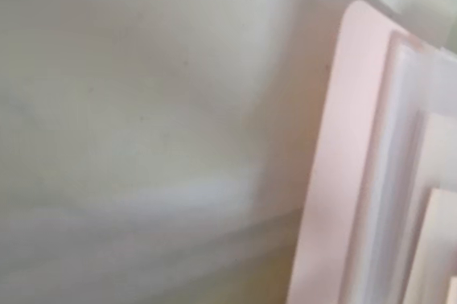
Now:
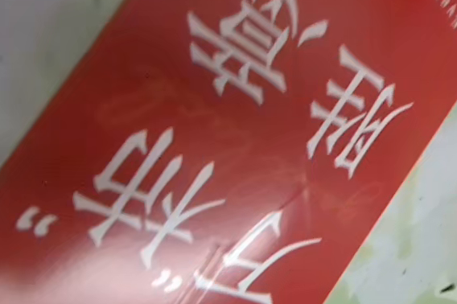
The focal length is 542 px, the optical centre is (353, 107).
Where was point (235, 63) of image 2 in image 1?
out of view
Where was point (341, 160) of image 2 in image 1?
out of view
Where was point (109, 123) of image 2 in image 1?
out of view
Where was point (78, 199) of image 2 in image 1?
out of view
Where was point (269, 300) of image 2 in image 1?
out of view
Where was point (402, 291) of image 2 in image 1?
out of view
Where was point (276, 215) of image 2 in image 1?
out of view
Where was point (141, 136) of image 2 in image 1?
out of view
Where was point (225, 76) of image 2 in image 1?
out of view
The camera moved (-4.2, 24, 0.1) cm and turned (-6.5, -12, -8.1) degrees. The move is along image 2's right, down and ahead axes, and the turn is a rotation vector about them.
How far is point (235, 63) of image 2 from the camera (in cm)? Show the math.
In image 1: out of view, so can't triangulate
Depth by eye: about 12.9 cm
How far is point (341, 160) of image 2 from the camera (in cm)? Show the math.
In image 1: out of view, so can't triangulate
Depth by eye: about 15.2 cm
